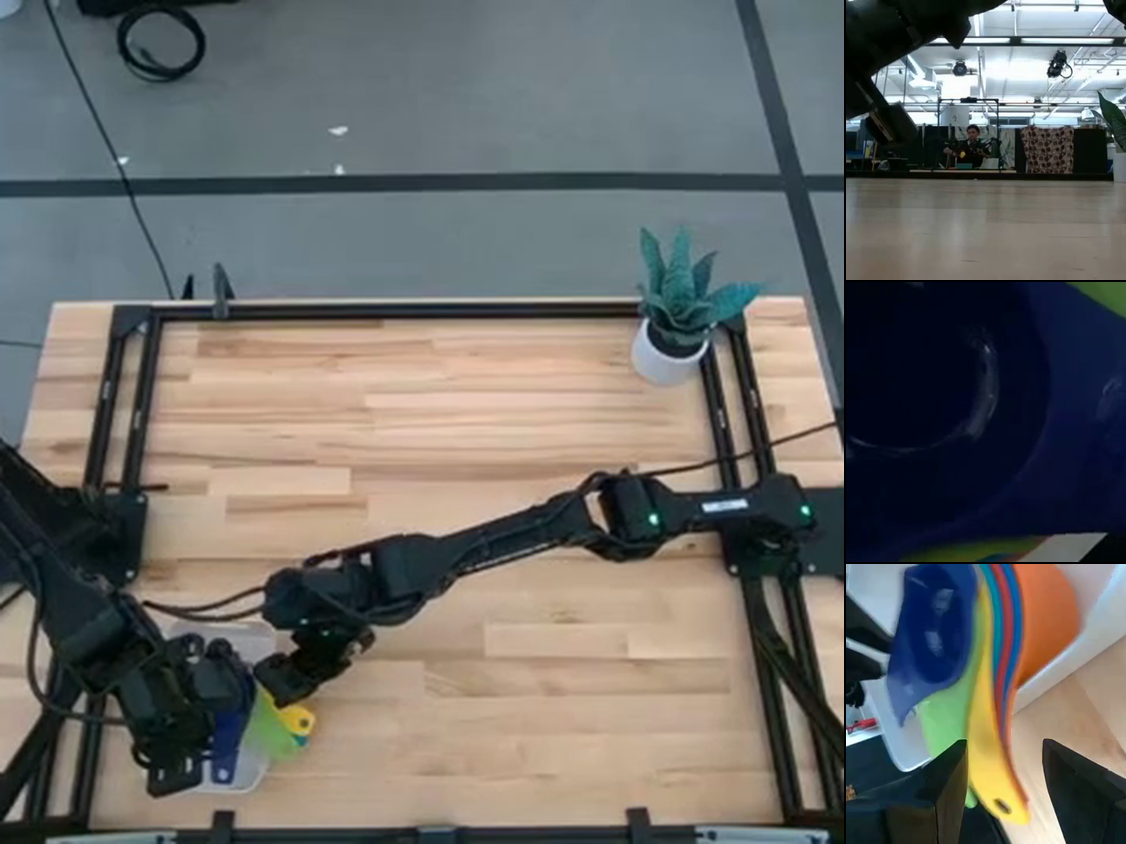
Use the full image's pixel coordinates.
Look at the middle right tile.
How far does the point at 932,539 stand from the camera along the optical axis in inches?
4.23

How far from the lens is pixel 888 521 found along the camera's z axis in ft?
0.360

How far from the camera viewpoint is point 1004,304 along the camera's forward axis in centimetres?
10.9

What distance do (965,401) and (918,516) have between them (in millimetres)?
27

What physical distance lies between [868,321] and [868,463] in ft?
0.095

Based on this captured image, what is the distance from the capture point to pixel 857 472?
0.114m

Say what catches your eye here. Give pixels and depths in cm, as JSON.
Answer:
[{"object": "measuring cups", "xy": [897, 377], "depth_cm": 11.5}]

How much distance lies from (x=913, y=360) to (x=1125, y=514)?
58 mm

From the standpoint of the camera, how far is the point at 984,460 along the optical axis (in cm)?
11.3

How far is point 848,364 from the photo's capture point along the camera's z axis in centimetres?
11.4

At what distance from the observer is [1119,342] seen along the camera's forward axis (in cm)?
10.9

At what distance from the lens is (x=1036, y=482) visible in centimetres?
10.8

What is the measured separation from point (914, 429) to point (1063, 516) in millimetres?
37

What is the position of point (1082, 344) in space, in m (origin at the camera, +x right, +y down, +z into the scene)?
(0.020, -0.017, 0.108)

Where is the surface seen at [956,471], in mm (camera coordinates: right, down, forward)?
(-6, 11, 113)
